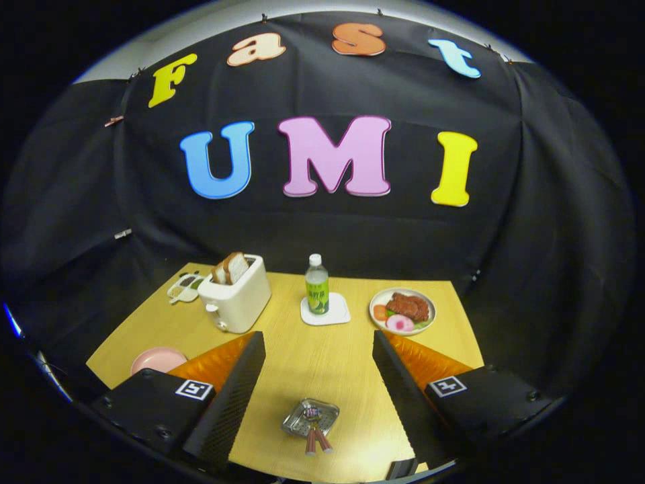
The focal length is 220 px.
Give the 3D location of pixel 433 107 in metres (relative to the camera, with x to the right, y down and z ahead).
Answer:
(0.386, -0.542, 0.555)

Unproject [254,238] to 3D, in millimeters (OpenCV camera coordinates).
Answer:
(-290, -17, 917)

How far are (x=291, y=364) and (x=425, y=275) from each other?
2.399 ft

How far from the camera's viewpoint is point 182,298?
2.375 feet

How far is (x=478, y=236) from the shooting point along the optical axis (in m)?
0.793

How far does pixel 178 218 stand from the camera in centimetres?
92.5

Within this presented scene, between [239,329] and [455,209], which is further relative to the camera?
[455,209]

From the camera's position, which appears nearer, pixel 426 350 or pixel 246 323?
pixel 426 350

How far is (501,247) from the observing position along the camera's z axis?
0.768 m

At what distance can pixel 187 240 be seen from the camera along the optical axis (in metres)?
1.005

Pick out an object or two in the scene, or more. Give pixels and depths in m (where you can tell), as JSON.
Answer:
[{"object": "drink bottle", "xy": [316, 284], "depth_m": 0.583}, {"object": "wire cutlery holder", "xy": [295, 421]}, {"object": "white square coaster", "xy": [334, 316], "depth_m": 0.631}, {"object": "small tray", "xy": [186, 288], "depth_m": 0.781}, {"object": "white toaster", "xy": [234, 298], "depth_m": 0.527}, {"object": "wooden table", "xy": [349, 349], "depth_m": 0.502}]

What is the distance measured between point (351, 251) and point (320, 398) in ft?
2.086

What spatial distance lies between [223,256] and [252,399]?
79.5cm

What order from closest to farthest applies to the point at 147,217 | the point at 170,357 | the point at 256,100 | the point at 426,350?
1. the point at 426,350
2. the point at 170,357
3. the point at 256,100
4. the point at 147,217

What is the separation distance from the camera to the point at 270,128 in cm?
67.0

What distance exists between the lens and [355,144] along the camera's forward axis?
0.669m

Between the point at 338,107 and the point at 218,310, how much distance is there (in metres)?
0.807

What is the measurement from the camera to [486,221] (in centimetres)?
74.8
